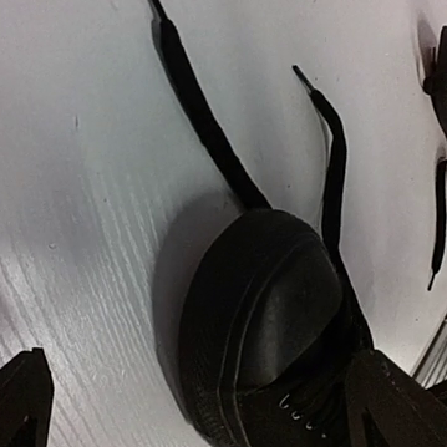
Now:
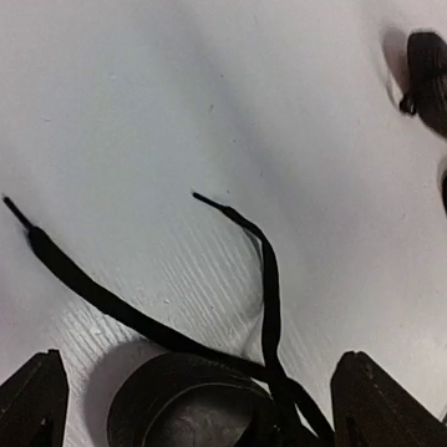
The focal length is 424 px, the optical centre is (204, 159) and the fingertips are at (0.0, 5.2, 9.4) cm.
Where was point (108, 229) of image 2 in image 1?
[228, 60]
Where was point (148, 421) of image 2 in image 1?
[265, 275]
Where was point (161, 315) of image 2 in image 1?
[251, 172]
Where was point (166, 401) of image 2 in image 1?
[283, 253]
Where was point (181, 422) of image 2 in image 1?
[291, 286]
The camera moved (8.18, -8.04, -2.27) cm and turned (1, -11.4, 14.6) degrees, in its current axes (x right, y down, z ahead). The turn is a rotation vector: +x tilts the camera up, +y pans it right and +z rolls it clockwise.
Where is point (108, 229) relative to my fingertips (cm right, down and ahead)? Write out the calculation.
Match in image 1: (228, 60)
Lens distortion: small
With the camera's turn undone = (228, 60) rotated by (-1, 11.4, -14.6) degrees = (288, 52)
Disparity in x = 288 - 108 = 180 px
Pixels from centre = 288 - 204 = 84 px
Depth = (focal length * move right - pixels from centre * move ahead) / disparity = (424 * 8.18 - 84 * (-2.27)) / 180 = (3468.32 - (-190.68)) / 180 = 3659 / 180 = 20.3 cm
Right of the camera: about -4.7 cm
Down from the camera: about 3.5 cm
From the fingertips = (right, down, depth) - fingertips = (-4.7, 3.5, 20.3) - (0.0, 5.2, 9.4) = (-4.7, -1.7, 10.9) cm
Would the fingertips close on that exact spot? no
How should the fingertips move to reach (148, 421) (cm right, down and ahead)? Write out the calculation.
Match in image 1: (265, 275)
Lens distortion: noticeable, but triangulation still works here
With the camera's turn undone = (265, 275) rotated by (-1, 11.4, -14.6) degrees = (385, 258)
Disparity in x = 385 - 148 = 237 px
Pixels from centre = 385 - 204 = 181 px
Depth = (focal length * move right - pixels from centre * move ahead) / disparity = (424 * 8.18 - 181 * (-2.27)) / 237 = (3468.32 - (-410.87)) / 237 = 3879.19 / 237 = 16.4 cm
Right of the camera: about -2.5 cm
Down from the camera: about 11.7 cm
From the fingertips = (right, down, depth) - fingertips = (-2.5, 11.7, 16.4) - (0.0, 5.2, 9.4) = (-2.5, 6.5, 7.0) cm
Would the fingertips close on that exact spot? no
